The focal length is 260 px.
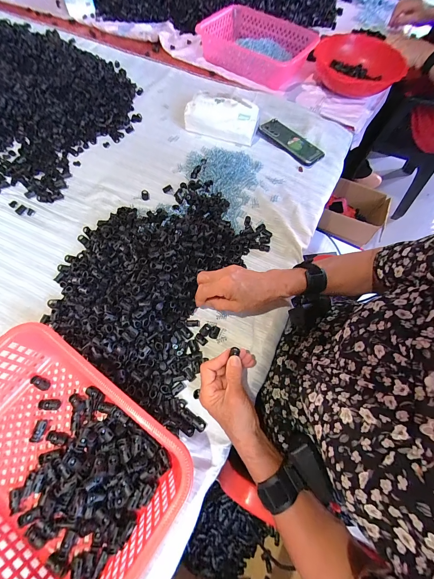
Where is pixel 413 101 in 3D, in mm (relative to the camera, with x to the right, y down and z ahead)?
(624, -598, 798)

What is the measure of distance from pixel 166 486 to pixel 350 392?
0.800 feet

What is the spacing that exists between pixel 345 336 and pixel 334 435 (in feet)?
0.354

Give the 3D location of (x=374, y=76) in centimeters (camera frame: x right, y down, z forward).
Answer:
(46.0, -62.0, 73.3)

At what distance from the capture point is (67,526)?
1.044ft

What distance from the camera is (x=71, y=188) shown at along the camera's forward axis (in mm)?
532

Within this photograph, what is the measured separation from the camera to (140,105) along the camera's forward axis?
642 mm

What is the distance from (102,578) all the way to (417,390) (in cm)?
38.4

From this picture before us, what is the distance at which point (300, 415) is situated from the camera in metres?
0.346

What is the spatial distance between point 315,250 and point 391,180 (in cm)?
79.4

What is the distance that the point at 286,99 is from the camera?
687mm

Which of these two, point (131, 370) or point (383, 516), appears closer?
point (383, 516)

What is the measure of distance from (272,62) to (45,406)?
87.1cm

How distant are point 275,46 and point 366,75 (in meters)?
0.288

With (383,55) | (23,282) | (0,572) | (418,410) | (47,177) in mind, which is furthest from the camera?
(383,55)

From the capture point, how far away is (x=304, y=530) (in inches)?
12.10

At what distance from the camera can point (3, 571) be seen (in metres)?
0.280

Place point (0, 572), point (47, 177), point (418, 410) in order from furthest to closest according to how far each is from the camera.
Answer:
point (47, 177)
point (0, 572)
point (418, 410)

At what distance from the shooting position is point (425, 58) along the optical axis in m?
0.724

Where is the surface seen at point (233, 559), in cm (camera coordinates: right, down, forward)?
(4.1, 67.9, 66.8)

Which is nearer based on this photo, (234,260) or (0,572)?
(0,572)

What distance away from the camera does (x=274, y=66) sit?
65.4 centimetres

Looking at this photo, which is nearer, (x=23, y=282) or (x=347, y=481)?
(x=347, y=481)
